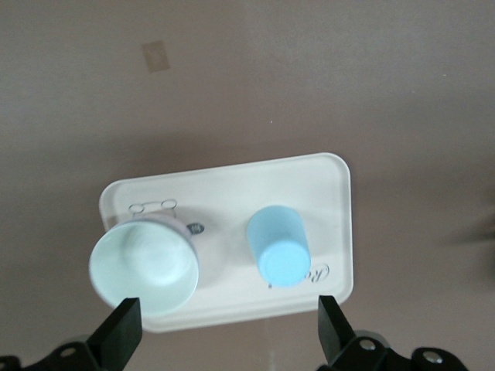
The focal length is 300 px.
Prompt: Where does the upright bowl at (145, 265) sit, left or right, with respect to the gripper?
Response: Left

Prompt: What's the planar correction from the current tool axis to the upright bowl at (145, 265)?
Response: Left by 122 mm / down by 53 mm

